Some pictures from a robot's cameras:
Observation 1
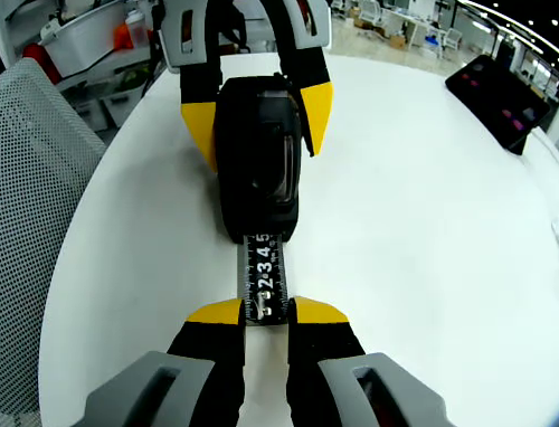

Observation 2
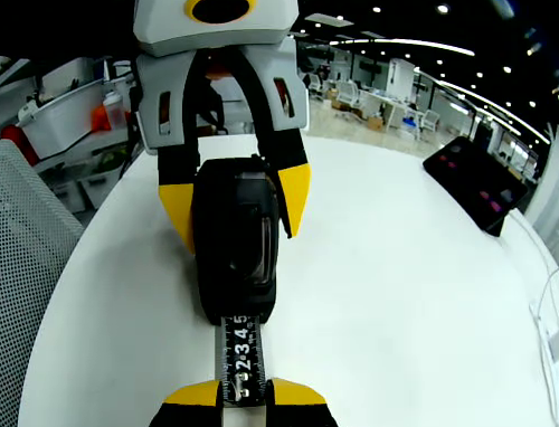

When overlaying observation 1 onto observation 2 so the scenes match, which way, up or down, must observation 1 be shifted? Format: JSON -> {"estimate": "down"}
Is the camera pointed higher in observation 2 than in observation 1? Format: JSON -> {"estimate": "yes"}
